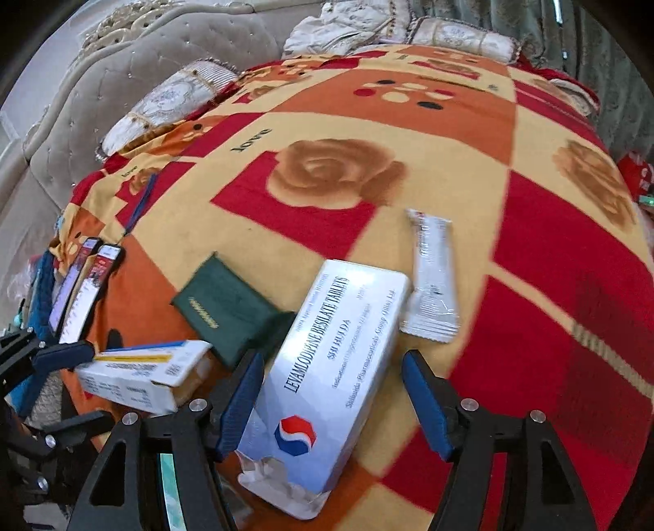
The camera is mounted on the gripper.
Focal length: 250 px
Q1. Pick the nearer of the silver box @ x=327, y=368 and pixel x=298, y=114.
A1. the silver box @ x=327, y=368

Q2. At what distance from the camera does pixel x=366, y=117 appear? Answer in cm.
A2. 24.0 centimetres

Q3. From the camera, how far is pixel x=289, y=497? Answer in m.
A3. 0.082 metres

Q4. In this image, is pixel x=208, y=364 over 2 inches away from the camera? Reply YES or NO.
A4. YES

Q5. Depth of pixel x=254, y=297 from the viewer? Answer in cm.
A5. 14.2 centimetres

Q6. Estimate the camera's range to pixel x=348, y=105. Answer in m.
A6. 0.266 metres

